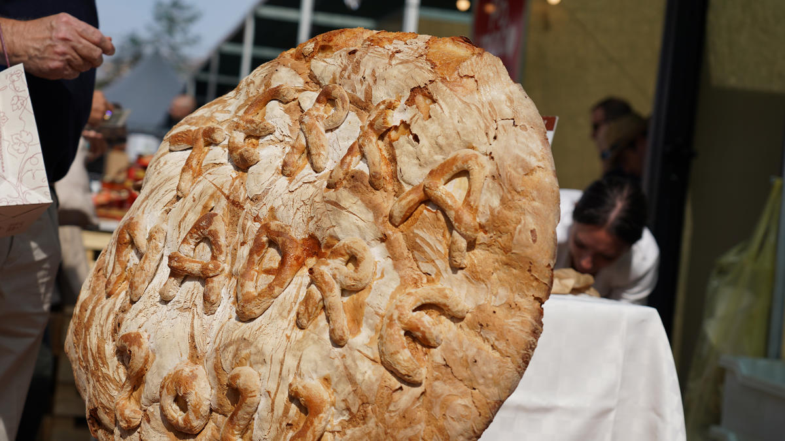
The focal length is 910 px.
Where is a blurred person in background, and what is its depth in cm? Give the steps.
Location: (609, 238)
Endpoints: (587, 187), (637, 303)
Apparent size = sqrt((637 - 587)^2 + (303 - 187)^2) = 126 px
True size ≈ 48.5 cm
Depth = focal length * true size / apparent size = 910 * 48.5 / 126 = 350.3 cm
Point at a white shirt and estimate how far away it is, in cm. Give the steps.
Location: (621, 270)
Endpoints: (561, 219), (653, 289)
Apparent size = sqrt((653 - 561)^2 + (289 - 219)^2) = 116 px
True size ≈ 46.3 cm
Depth = focal length * true size / apparent size = 910 * 46.3 / 116 = 363.2 cm
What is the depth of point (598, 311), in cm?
273.2
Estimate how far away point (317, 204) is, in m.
2.12
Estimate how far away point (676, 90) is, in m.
4.91
